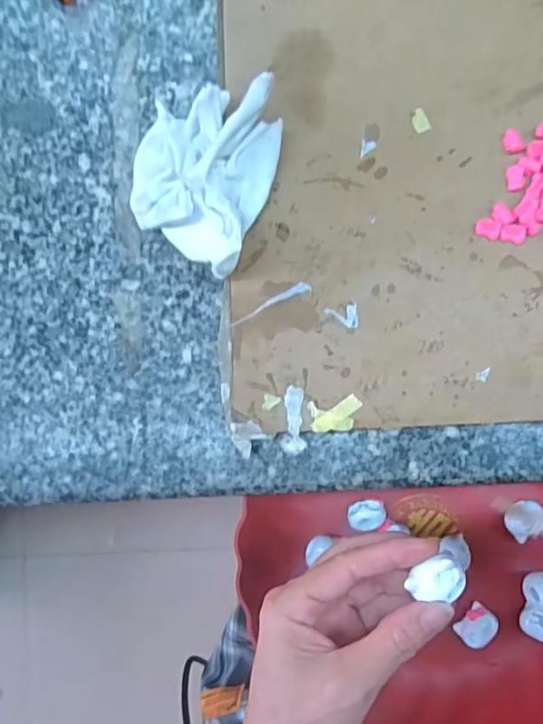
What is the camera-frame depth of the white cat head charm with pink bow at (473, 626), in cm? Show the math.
Opposite edges: (491, 612), (463, 644)
Physical size parallel to the image plane ≈ 2.8 cm
Size in the image = √((491 − 463)² + (644 − 612)²) = 43 px
Focal length ≈ 550 px
Distance from the camera = focal length × physical size ÷ size in the image = 550 × 2.8 ÷ 43 = 35.8 cm
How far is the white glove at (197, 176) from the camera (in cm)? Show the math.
Opposite edges: (270, 72), (188, 260)
Physical size parallel to the image plane ≈ 10.6 cm
Size in the image = √((270 − 188)² + (260 − 72)²) = 205 px
Distance from the camera = focal length × physical size ÷ size in the image = 550 × 10.6 ÷ 205 = 28.4 cm
